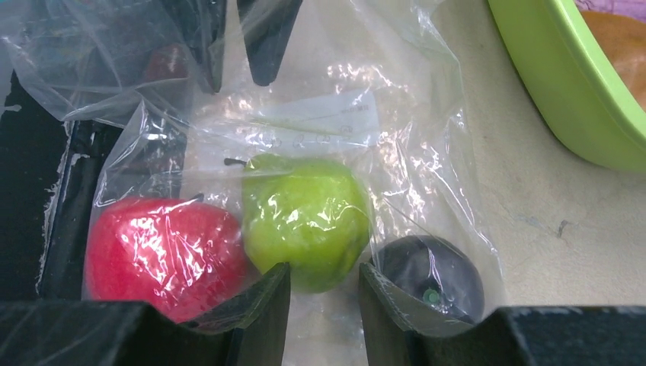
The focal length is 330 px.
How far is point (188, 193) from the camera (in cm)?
20.9
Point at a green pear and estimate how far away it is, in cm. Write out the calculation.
Location: (305, 217)
Edges: (298, 290), (311, 158)
Size in pixels = sqrt((311 - 298)**2 + (290 - 158)**2) = 133 px
Real size ~ 6.5 cm
Distance = focal length * real size / size in pixels = 330 * 6.5 / 133 = 16.1 cm
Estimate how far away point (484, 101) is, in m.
0.229
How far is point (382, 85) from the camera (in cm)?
23.2
